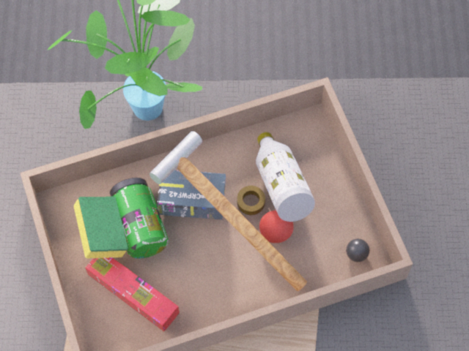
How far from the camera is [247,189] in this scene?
1.880m

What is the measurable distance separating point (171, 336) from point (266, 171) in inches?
13.41

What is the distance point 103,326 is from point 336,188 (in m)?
0.500

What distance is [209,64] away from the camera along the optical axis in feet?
9.363

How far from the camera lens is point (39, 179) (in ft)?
6.102

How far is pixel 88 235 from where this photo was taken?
175.1cm

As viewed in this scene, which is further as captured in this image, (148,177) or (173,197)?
(148,177)

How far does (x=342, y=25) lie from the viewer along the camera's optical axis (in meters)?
2.906

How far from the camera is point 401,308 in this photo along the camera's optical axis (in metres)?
1.805

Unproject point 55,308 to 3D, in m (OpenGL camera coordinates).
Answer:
(-0.320, -0.238, -1.810)

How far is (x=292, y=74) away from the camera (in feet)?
9.310

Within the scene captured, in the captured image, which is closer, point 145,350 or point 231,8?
point 145,350

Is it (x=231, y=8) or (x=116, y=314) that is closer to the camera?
(x=116, y=314)

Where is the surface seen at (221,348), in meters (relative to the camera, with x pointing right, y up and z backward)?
(-0.022, -0.303, -1.774)

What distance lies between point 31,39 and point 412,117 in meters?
1.338

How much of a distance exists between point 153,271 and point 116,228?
11.1 cm

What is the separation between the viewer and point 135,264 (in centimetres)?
183.9
